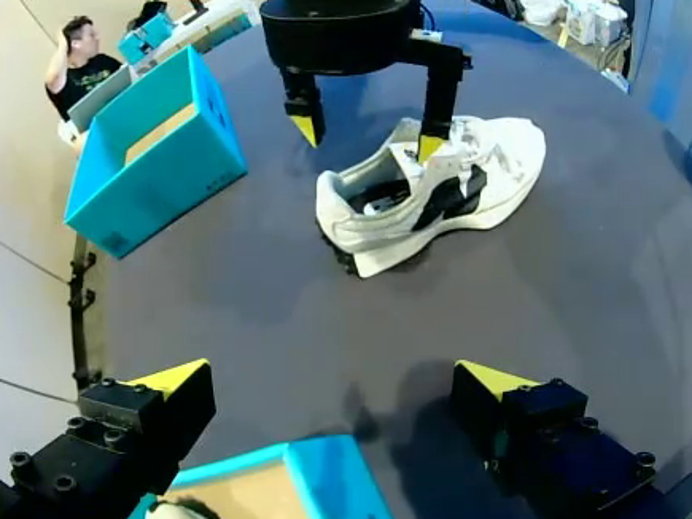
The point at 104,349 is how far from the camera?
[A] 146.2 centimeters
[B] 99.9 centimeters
A
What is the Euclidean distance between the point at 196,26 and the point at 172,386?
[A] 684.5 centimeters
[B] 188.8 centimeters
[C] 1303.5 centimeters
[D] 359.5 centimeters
B
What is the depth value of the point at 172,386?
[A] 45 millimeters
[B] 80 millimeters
B
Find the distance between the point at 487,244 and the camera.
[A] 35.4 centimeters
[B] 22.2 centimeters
A
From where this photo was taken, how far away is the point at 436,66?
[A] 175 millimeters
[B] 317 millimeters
A
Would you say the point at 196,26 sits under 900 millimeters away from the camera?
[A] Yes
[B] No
B
